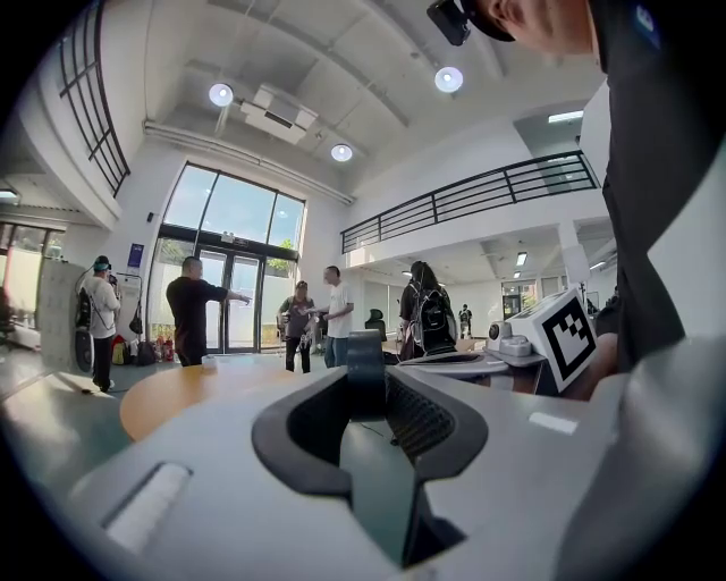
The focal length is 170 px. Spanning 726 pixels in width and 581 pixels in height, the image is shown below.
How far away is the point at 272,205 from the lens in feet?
12.809

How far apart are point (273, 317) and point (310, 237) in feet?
7.372

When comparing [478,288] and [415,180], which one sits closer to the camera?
[415,180]

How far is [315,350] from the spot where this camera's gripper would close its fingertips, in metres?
4.298

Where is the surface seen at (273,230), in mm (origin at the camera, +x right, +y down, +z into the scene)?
(-2329, -1426, 3932)

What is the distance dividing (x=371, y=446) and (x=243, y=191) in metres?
5.197

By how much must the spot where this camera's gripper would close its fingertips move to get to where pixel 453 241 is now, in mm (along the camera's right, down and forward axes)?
(1527, -862, 2664)

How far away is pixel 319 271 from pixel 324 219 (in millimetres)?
1554

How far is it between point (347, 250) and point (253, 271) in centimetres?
257.3

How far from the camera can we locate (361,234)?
14.965 ft

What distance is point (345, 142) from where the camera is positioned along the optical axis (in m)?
3.783

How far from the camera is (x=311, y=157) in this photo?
4186mm

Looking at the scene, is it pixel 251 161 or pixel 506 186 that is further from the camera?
pixel 251 161

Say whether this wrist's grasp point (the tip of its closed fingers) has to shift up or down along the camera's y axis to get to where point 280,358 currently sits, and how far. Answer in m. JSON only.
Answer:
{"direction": "down", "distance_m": 1.492}

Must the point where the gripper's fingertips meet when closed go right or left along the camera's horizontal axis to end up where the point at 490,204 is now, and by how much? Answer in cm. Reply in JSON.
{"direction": "right", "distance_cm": 211.0}

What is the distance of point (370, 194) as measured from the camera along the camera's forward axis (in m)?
4.359

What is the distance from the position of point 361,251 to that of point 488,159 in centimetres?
343.1

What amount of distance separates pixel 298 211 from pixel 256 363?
156.50 inches

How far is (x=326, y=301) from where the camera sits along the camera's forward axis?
179.08 inches

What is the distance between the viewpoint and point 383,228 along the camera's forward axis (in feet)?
13.199

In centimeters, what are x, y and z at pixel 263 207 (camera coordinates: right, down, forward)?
(-258.9, -203.3, 374.6)

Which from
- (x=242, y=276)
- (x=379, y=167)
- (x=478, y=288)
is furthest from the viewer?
(x=478, y=288)

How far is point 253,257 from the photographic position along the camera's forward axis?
356.0 cm

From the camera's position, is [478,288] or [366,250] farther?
[478,288]

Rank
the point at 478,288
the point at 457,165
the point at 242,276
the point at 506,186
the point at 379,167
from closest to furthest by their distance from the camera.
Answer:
1. the point at 506,186
2. the point at 457,165
3. the point at 242,276
4. the point at 379,167
5. the point at 478,288

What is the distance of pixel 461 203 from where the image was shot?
2.725m

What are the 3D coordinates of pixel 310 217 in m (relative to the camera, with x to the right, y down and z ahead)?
(-1.519, -1.911, 4.377)
